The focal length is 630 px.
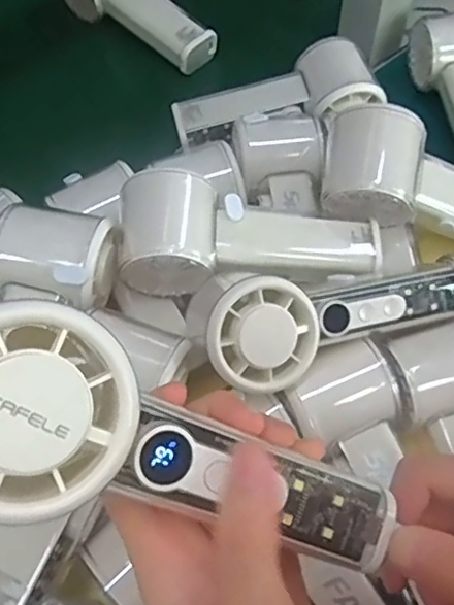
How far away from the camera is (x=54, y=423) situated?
165 millimetres

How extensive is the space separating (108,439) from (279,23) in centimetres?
57.0

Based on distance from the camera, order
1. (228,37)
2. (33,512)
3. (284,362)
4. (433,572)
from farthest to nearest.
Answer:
(228,37) → (284,362) → (433,572) → (33,512)

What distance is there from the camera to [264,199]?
419mm

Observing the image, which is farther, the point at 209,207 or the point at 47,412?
the point at 209,207

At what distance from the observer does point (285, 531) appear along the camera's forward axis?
206mm

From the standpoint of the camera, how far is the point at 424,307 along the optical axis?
1.147 feet

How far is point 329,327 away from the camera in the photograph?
32.6 centimetres

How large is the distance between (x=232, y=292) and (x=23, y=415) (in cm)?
15.3

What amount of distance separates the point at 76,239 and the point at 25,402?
188 mm

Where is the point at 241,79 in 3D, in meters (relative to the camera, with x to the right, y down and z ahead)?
(0.016, -0.238, 0.669)

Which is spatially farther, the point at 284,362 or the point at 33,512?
the point at 284,362

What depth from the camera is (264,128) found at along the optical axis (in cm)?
42.5

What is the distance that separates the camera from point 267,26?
2.110 feet

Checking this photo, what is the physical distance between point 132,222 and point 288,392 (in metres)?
0.13

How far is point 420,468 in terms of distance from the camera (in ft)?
0.74

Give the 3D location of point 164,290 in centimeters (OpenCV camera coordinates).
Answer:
(-3.7, -0.7, 37.6)

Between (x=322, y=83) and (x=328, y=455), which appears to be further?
(x=322, y=83)

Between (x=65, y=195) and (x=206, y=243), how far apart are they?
10.7cm

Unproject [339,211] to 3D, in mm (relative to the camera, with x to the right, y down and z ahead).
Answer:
(71, -57, 394)

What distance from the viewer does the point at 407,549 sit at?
209 mm

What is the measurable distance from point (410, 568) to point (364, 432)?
0.428 feet

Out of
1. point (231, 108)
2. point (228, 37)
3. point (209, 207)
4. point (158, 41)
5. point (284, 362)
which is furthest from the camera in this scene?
point (228, 37)
